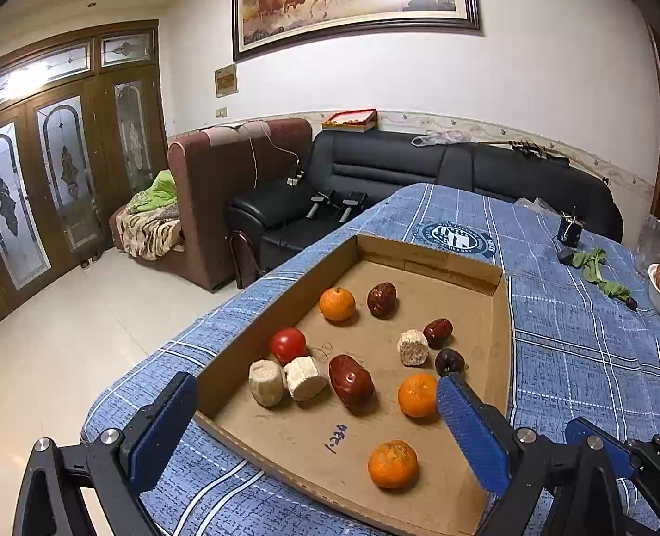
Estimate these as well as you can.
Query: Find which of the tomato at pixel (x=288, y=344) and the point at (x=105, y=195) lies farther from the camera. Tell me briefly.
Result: The point at (x=105, y=195) is further away.
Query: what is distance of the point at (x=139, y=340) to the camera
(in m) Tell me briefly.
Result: 1.30 m, roughly.
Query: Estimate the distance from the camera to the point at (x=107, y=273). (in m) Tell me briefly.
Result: Its depth is about 1.96 m.
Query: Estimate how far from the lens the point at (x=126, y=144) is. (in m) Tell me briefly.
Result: Estimated at 2.33 m.
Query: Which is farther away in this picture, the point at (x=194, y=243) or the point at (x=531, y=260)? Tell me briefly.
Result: The point at (x=194, y=243) lies farther out.
